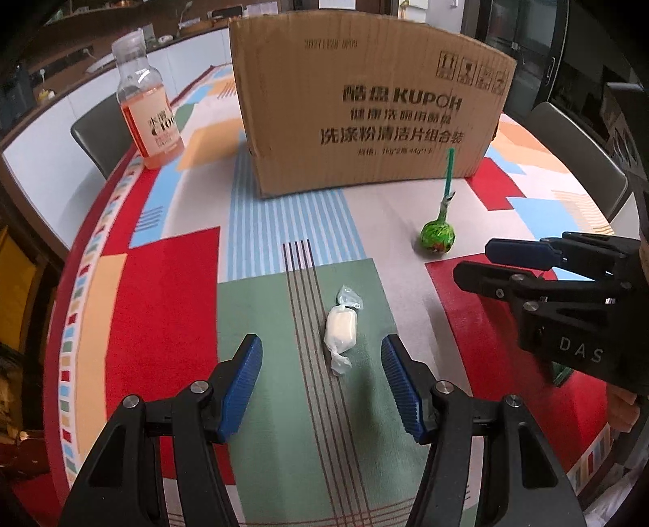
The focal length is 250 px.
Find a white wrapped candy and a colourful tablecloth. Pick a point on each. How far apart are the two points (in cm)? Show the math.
White wrapped candy: at (341, 328), depth: about 13.5 cm
Colourful tablecloth: at (162, 292), depth: about 16.0 cm
Offset in the image plane: about 13.1 cm
Depth offset = 16.0 - 13.5 = 2.5 cm
Total distance = sqrt(offset in the image plane^2 + depth offset^2) = sqrt(13.1^2 + 2.5^2) = 13.3 cm
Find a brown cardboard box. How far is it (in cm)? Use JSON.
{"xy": [365, 101], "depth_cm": 14.2}
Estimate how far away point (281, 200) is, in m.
0.21
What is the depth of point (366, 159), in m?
0.19
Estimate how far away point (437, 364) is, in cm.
13.4
